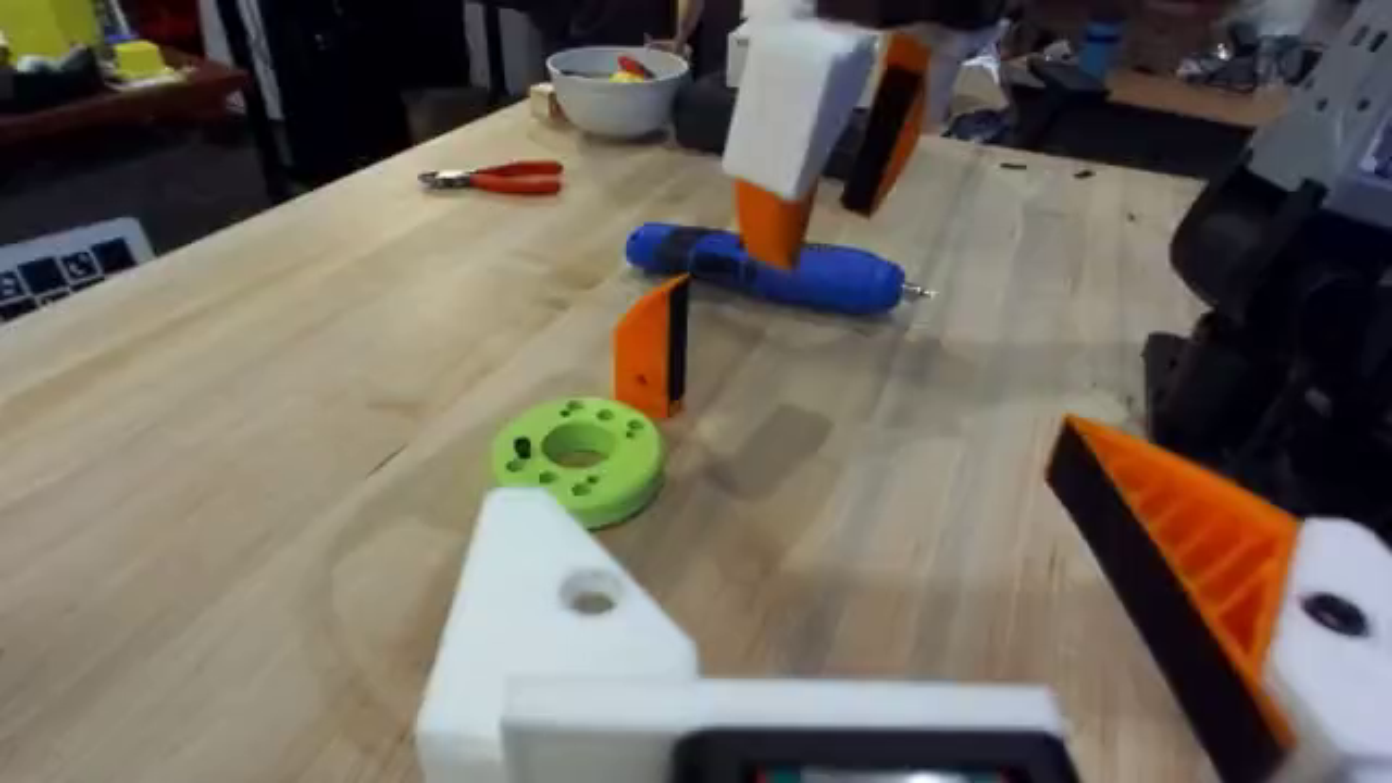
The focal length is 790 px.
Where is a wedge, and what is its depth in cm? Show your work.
Location: (651, 344)
Edges: (614, 344), (685, 347)
Span in the image = sqrt((685 - 614)^2 + (347 - 344)^2) = 71 px
Physical span: about 4.1 cm
Distance = focal length * physical span / span in the image = 790 * 4.1 / 71 = 45.6 cm
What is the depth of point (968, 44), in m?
0.33
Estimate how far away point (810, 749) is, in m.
0.12
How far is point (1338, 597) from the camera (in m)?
0.14
